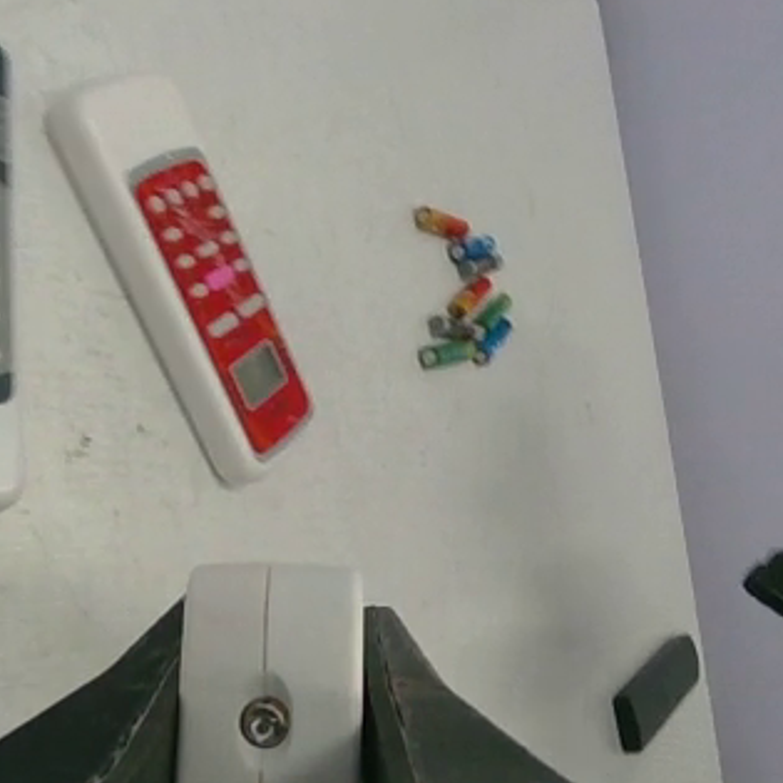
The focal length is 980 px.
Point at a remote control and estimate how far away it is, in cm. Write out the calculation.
Pixel: (125, 142)
Edges: (98, 82), (278, 454)
Span in pixels = sqrt((278 - 98)^2 + (454 - 82)^2) = 413 px
Real span: about 12.8 cm
Depth = focal length * real span / span in pixels = 980 * 12.8 / 413 = 30.4 cm
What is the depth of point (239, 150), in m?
0.37
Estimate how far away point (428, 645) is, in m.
0.43
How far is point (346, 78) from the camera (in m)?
0.45
